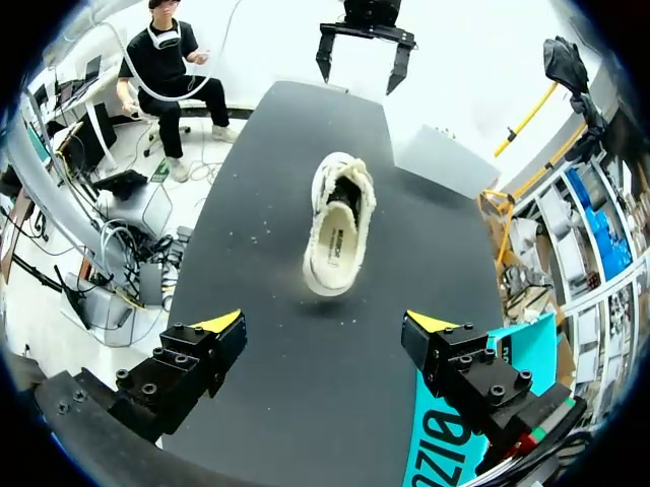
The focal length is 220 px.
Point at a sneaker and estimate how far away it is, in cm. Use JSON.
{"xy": [179, 172], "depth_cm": 108.0}
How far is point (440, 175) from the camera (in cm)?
48.5
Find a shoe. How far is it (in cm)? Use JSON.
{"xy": [343, 202], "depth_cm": 29.9}
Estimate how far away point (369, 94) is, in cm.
128.9
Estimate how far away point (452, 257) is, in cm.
40.8
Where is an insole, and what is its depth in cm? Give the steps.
Position in the image: (332, 259)
Endpoints: (326, 286), (346, 214)
Span in pixels = √((346 - 326)² + (286 - 214)²) = 75 px
Actual span ≈ 10.5 cm
Depth = focal length × actual span / span in pixels = 220 × 10.5 / 75 = 30.8 cm
